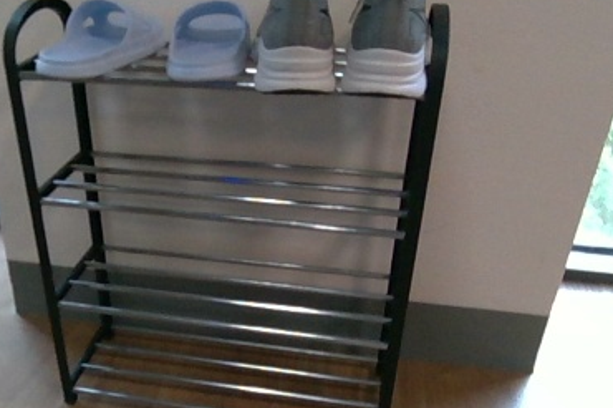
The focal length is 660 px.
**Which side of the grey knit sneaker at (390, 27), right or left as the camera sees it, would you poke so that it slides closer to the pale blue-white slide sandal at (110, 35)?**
Right.

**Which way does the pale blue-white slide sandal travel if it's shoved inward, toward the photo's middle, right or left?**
Right.

